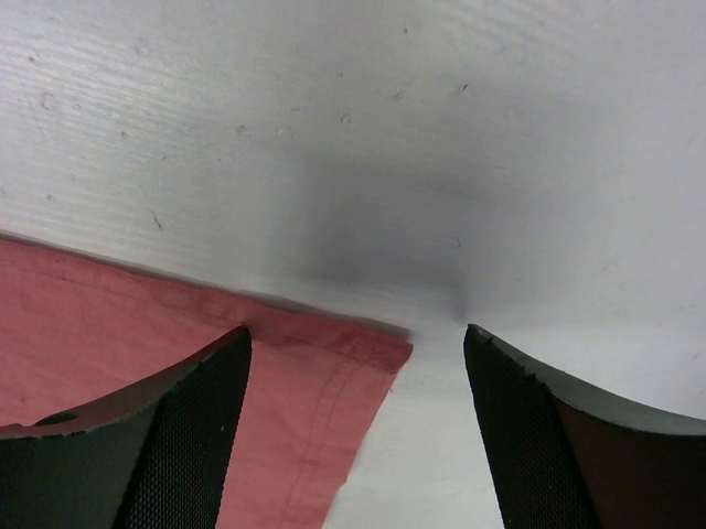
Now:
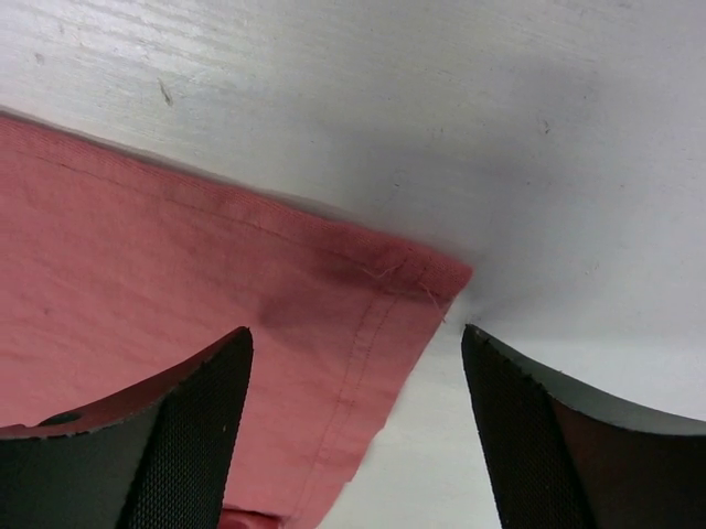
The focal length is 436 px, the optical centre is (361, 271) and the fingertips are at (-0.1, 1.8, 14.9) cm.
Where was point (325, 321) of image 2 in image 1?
[291, 393]
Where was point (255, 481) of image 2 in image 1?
out of view
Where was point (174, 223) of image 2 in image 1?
[159, 319]
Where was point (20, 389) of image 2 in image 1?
out of view
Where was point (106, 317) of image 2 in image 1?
[85, 401]
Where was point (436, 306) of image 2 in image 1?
[384, 377]
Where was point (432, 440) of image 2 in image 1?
[390, 489]
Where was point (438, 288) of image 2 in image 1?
[385, 362]
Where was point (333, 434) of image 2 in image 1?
[299, 493]
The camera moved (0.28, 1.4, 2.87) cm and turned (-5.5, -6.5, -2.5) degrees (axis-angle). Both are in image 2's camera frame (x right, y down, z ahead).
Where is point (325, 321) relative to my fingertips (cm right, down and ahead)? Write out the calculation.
In image 1: (291, 393)
Lens distortion: small
With the camera's turn undone = (291, 393) rotated by (5.5, 6.5, 2.5) degrees = (338, 346)
Disparity in y = 346 - 321 = 25 px
Pixels from centre = 346 - 271 = 75 px
Depth = (focal length * move down - pixels from centre * move ahead) / disparity = (436 * 1.4 - 75 * 2.87) / 25 = (610.4 - 215.25) / 25 = 395.15 / 25 = 15.8 cm
Right of the camera = (x - centre x) * depth / focal length = (325 - 361) * 15.8 / 436 = -1.3 cm
Down from the camera = (y - centre y) * depth / focal length = (321 - 271) * 15.8 / 436 = 1.8 cm
Offset = (right, down, depth) - fingertips = (-1.3, 1.8, 15.8) - (-0.1, 1.8, 14.9) = (-1.2, 0.0, 0.9) cm
Is that point where the fingertips would close? maybe
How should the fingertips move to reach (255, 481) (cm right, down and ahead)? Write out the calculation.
In image 1: out of view, so can't triangulate
Estimated depth: about 26.7 cm
Right of the camera: about -6.6 cm
Down from the camera: about 13.0 cm
Offset = (right, down, depth) - fingertips = (-6.6, 13.0, 26.7) - (-0.1, 1.8, 14.9) = (-6.5, 11.2, 11.8) cm
Is that point where the fingertips would close? no
